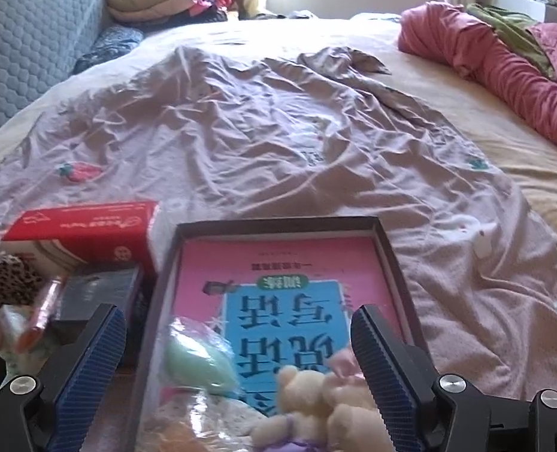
Prompt: What is the direct line distance between the spot at pixel (448, 27) and the spot at pixel (186, 387)?
Options: 438.4 cm | 110.5 cm | 220.1 cm | 55.5 cm
Response: 110.5 cm

Prompt: the spot at pixel (126, 51) or the spot at pixel (468, 117) nearer to camera
Options: the spot at pixel (468, 117) | the spot at pixel (126, 51)
Response: the spot at pixel (468, 117)

Prompt: Give the 3D distance separating the spot at pixel (303, 429) and the spot at pixel (126, 51).
Options: 283.3 cm | 42.5 cm | 80.0 cm | 150.6 cm
Response: 150.6 cm

Prompt: Tell me whether the spot at pixel (390, 292) is closer to the camera than the spot at pixel (448, 27).
Options: Yes | No
Response: Yes

